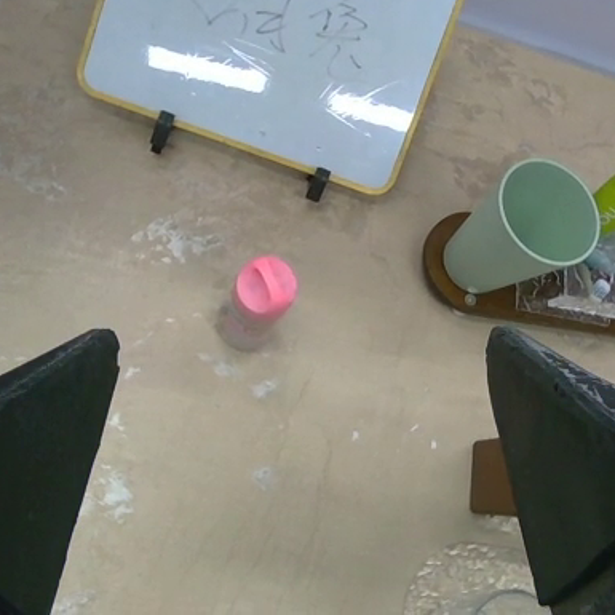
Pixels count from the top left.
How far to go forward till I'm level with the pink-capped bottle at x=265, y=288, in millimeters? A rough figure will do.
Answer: Roughly 172 millimeters ahead of the tips.
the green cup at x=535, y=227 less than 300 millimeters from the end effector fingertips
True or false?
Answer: false
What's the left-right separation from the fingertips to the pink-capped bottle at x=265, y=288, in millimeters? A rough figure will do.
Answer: My estimate is 37 millimeters left.
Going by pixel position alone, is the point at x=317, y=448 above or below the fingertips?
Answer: In the picture, the point at x=317, y=448 is below the fingertips.
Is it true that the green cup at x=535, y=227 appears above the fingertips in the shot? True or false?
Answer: True.
